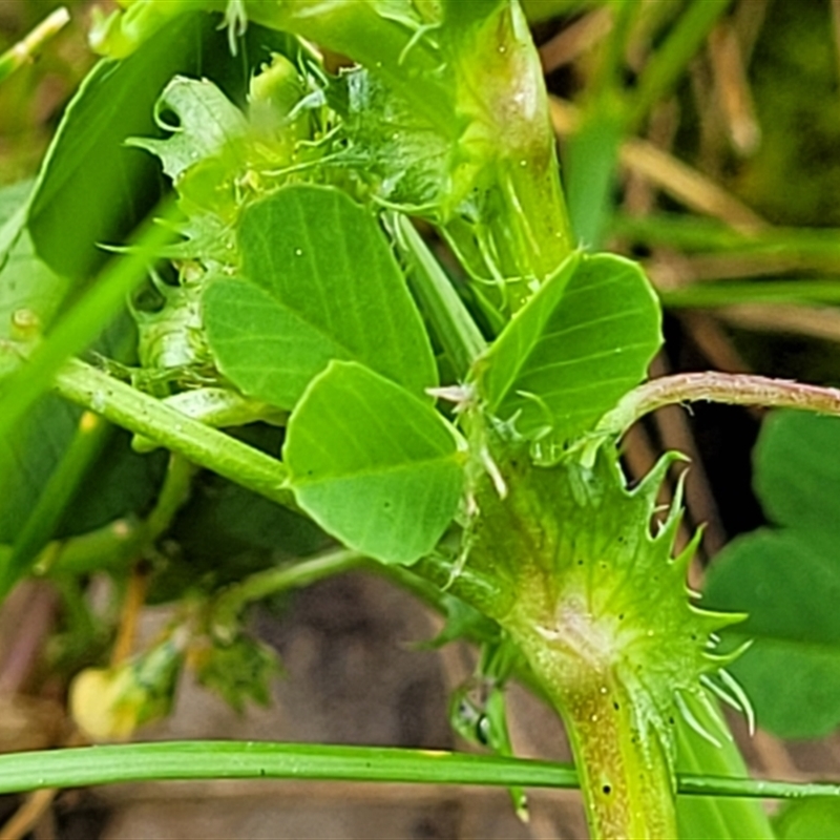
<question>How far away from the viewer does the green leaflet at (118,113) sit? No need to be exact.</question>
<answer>87 millimetres.</answer>
